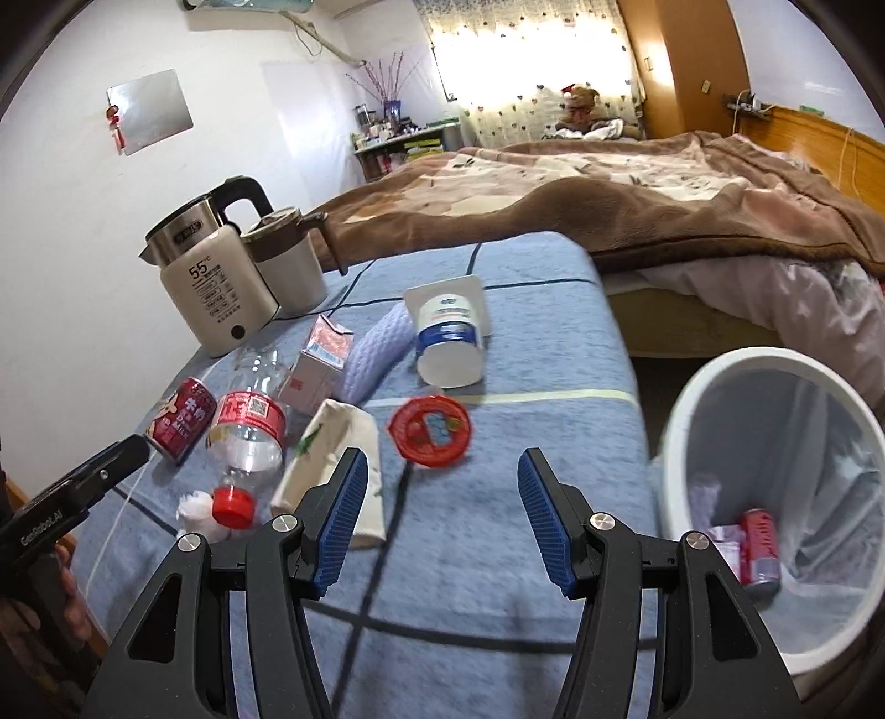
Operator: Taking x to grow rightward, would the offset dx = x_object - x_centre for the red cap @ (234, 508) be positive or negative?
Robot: negative
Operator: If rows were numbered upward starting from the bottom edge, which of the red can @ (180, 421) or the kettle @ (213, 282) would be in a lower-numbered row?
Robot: the red can
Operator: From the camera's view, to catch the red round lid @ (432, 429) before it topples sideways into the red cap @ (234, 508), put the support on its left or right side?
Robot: left
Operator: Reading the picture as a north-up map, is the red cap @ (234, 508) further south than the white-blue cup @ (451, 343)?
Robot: yes
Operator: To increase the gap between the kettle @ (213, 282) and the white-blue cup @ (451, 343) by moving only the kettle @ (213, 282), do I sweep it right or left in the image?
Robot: left
